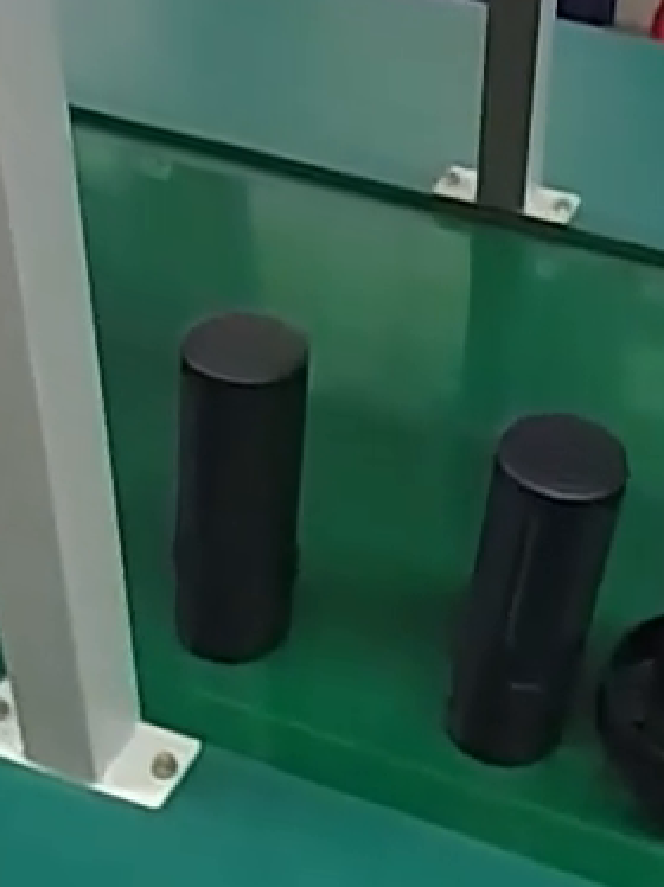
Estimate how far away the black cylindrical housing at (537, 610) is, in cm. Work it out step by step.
Edge pixels: (573, 414), (487, 763)
Physical span ~ 15.5 cm
Span in pixels = sqrt((573 - 487)**2 + (763 - 414)**2) = 359 px
Focal length ~ 1520 px
Distance = focal length * physical span / span in pixels = 1520 * 15.5 / 359 = 65.6 cm
